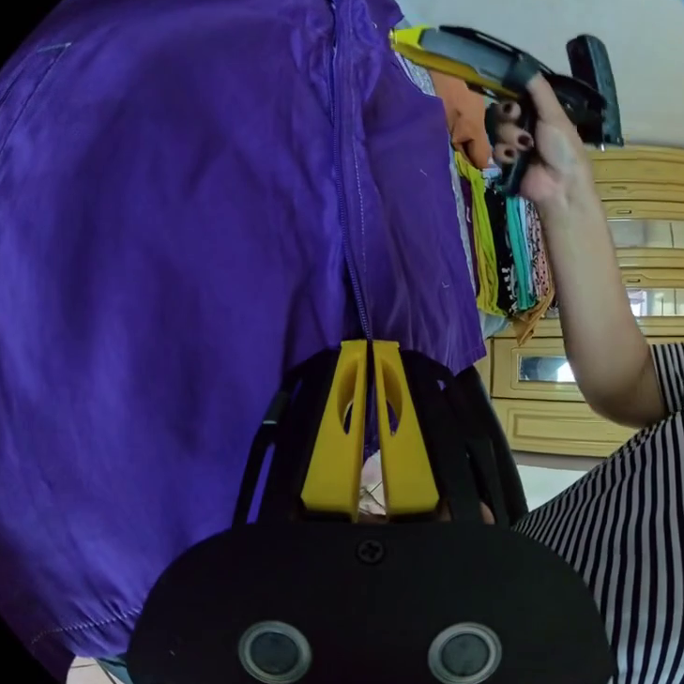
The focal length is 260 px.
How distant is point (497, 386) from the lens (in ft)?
5.343

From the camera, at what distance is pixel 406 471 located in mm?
67

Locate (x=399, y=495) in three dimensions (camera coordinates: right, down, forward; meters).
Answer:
(0.015, 0.041, 0.062)

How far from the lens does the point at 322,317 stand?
171 mm

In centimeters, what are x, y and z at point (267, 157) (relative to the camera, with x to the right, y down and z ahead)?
(-4.9, -11.5, 13.9)

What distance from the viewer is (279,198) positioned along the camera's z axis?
147mm

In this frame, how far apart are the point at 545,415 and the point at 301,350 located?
6.379 ft

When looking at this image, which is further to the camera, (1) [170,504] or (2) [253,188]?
(2) [253,188]

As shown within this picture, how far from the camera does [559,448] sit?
4.445 feet

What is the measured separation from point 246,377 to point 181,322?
41 millimetres

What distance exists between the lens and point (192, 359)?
0.347 ft

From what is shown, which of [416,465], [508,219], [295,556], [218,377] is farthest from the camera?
[508,219]

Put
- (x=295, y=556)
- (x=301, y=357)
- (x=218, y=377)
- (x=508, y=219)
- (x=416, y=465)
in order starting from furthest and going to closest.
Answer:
1. (x=508, y=219)
2. (x=301, y=357)
3. (x=218, y=377)
4. (x=416, y=465)
5. (x=295, y=556)

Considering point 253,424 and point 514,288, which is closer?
point 253,424

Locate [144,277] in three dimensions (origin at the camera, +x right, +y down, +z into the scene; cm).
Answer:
(-8.3, -2.7, 9.2)

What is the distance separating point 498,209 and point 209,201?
637mm

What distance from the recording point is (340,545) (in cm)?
4.6

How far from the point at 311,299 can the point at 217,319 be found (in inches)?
2.56

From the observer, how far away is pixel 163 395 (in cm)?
9.4

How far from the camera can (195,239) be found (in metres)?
0.109

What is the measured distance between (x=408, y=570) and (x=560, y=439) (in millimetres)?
2092

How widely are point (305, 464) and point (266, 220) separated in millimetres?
130

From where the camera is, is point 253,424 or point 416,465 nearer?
point 416,465
